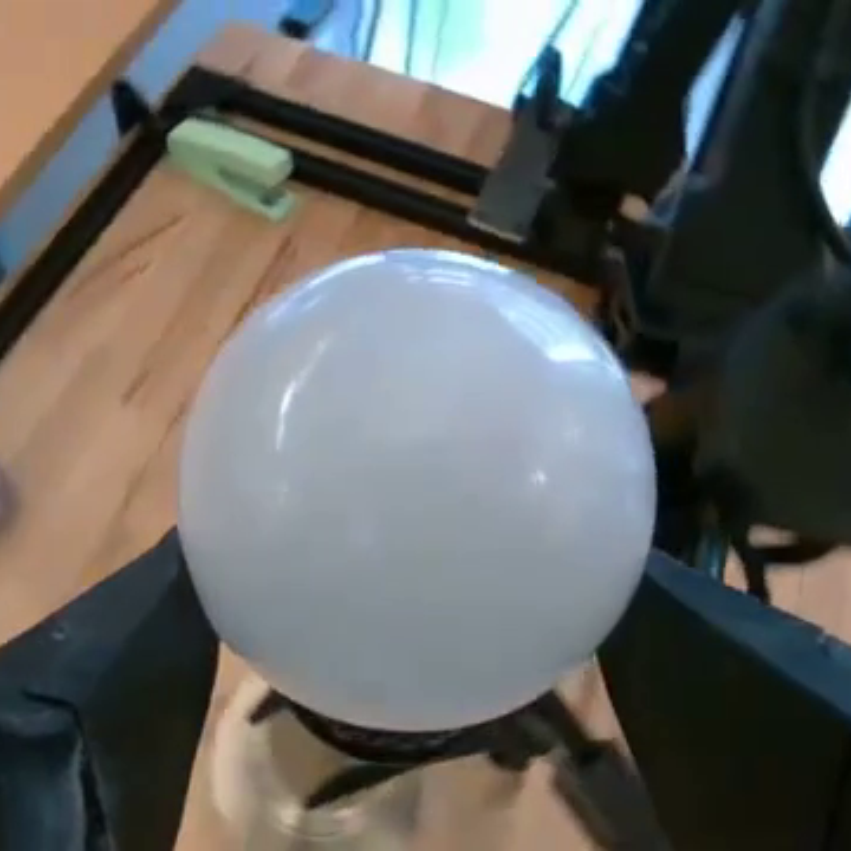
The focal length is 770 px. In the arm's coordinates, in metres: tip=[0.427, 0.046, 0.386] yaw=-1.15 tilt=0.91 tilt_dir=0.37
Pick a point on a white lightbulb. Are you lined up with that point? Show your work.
White lightbulb: at (417, 476)
Going straight down, the gripper lands at: (387, 565)
Error right in the picture ~ -0.002 m
Error up in the picture ~ -0.005 m (as if seen from straight overhead; perspective puts the point's pixel above the landing spot)
Picture right, in the arm's axes = (cos(yaw), sin(yaw)) = (cos(-1.15), sin(-1.15)) = (0.408, -0.913)
Picture up, in the arm's axes = (-sin(yaw), cos(yaw)) = (0.913, 0.408)
Move = error right * picture right + error up * picture up = -0.002 * (0.408, -0.913) + (-0.005) * (0.913, 0.408) = (-0.005, 0.000) m
New position = tip + move = (0.427, 0.046) + (-0.005, 0.000) = (0.422, 0.046) m
Distance to move = sqrt((-0.005)**2 + 0.000**2) = 0.005 m
Lined up (within 0.02 m)? 0.005 < 0.02, so yes
